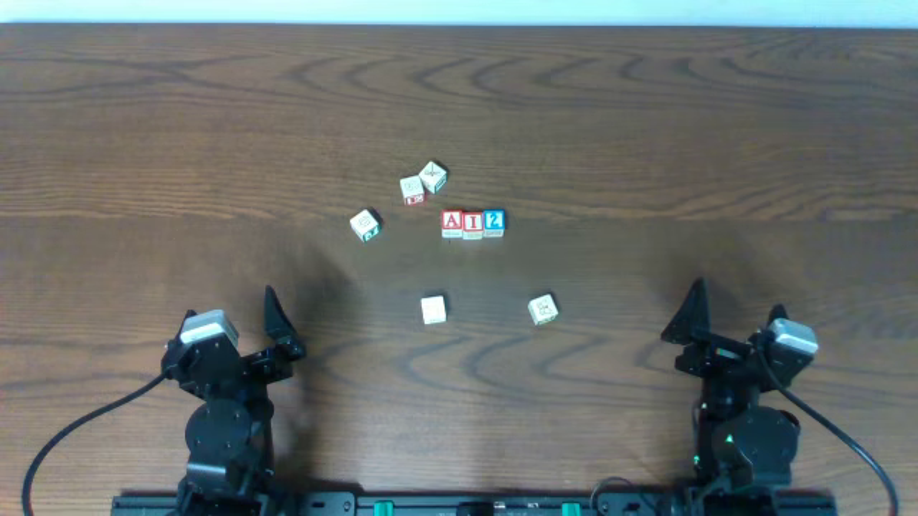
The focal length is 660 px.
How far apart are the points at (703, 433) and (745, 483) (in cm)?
8.7
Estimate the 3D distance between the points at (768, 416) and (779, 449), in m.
0.03
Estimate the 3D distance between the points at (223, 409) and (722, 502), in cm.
48.3
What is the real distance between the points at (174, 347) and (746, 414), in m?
0.58
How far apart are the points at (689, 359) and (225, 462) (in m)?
0.47
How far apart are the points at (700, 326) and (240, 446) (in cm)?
46.7
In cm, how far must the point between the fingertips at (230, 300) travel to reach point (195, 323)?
4.7
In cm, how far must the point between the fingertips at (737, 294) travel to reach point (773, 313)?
4.7
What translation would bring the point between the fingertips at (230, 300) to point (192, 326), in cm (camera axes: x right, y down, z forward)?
-4.1, 2.9, -0.5
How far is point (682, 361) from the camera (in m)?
0.72
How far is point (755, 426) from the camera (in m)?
0.59
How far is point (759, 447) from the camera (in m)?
0.58
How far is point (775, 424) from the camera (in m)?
0.59
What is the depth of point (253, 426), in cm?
58.8
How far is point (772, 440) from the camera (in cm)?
58.6
